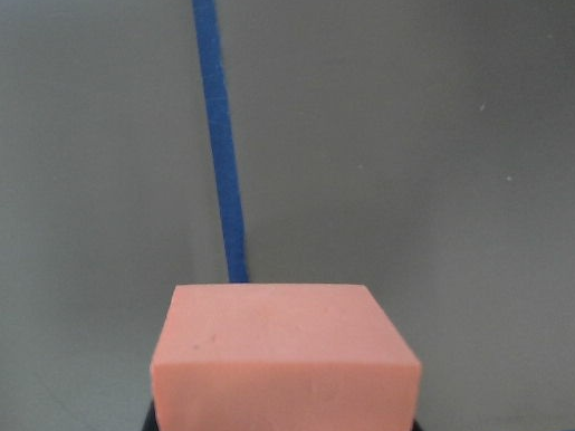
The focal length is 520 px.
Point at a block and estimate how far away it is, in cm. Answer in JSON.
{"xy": [285, 383], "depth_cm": 11.5}
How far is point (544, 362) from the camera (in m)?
0.233
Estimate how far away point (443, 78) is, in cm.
22.0
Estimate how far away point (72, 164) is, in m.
0.231
